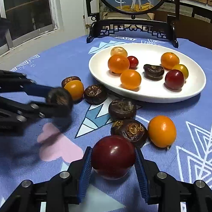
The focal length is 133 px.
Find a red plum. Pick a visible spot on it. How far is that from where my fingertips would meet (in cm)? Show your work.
Where the fingertips would meet: at (114, 153), depth ≈ 12.9 cm
Red plum: at (113, 159), depth ≈ 10.0 cm
Forward = object depth - fingertip depth = 10.0 - 12.9 = -2.9 cm
Right of the fingertips ≈ -0.1 cm
Down from the fingertips ≈ -0.3 cm
Distance = √(forward² + right² + down²) = √((-2.9)² + (-0.1)² + (-0.3)²) = 2.9 cm
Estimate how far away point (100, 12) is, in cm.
127.0
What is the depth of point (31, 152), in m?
0.16
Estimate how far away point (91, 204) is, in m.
0.12
